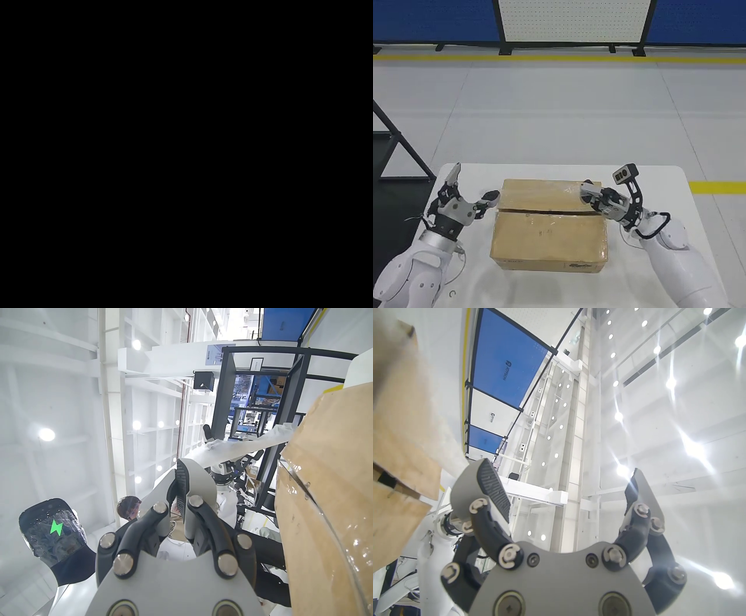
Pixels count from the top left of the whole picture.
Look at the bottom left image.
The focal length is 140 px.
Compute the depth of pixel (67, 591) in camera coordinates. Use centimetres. 36.0 cm
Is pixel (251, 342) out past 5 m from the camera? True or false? false
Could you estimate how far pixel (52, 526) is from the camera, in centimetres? 41.8 cm
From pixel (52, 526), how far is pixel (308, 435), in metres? 0.676 m
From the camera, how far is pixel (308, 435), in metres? 0.197 m
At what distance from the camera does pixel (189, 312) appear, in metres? 3.817 m
